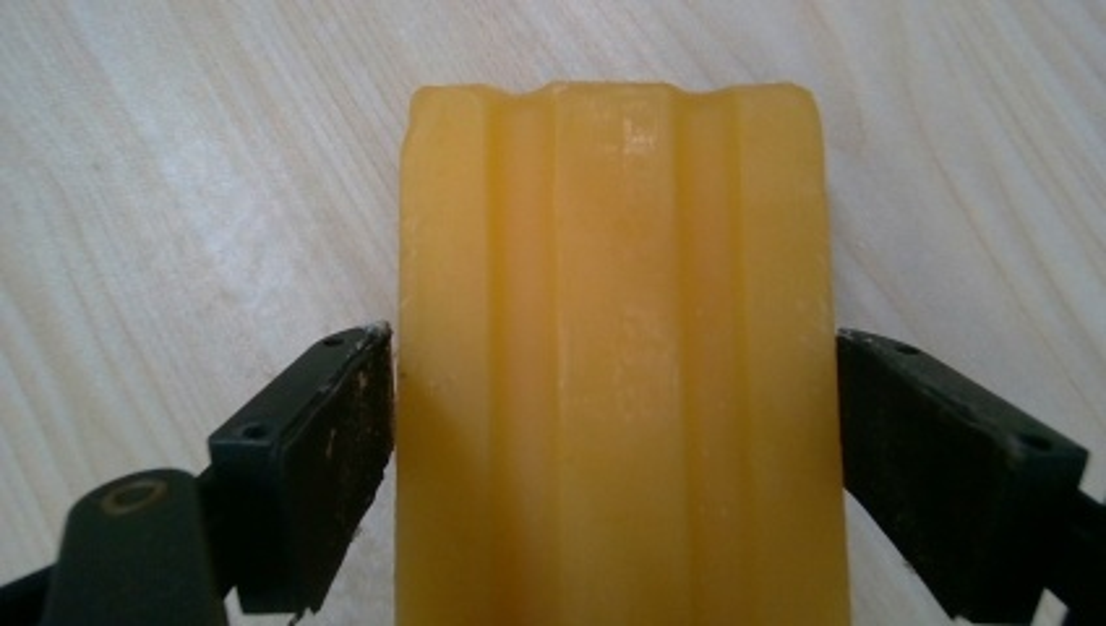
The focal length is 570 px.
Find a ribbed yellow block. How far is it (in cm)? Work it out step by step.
Location: (619, 455)
Edge pixels: (400, 354), (833, 354)
Size in pixels = 833 - 400 = 433 px
Physical size ≈ 5.9 cm
Depth = focal length · physical size / size in pixels = 570 · 5.9 / 433 = 7.8 cm
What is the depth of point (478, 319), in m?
0.077
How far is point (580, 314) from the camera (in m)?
0.076
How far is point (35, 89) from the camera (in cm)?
12.5
